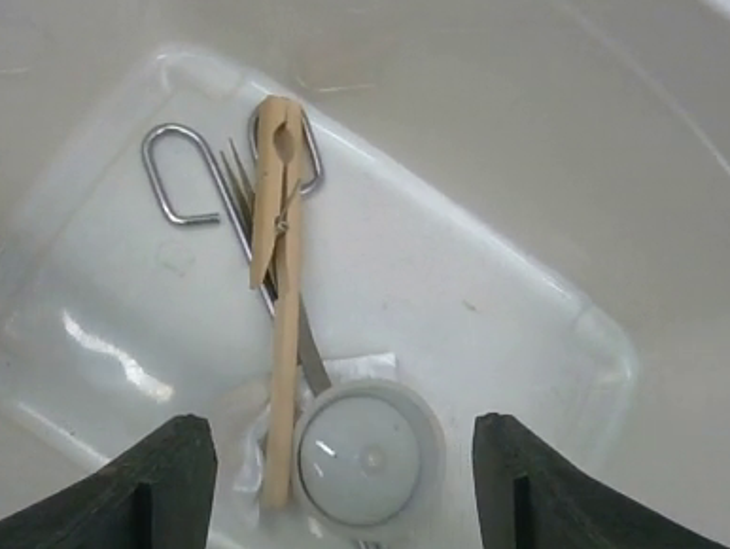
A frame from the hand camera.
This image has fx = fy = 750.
In this photo, of the surface at x=439, y=442 and the surface at x=615, y=523, the more distant one is the surface at x=439, y=442.
The actual distance between the surface at x=693, y=432 and the surface at x=439, y=442 is close to ten centimetres.
The estimated distance from the surface at x=511, y=341 to the surface at x=23, y=379 is twenty-two centimetres.
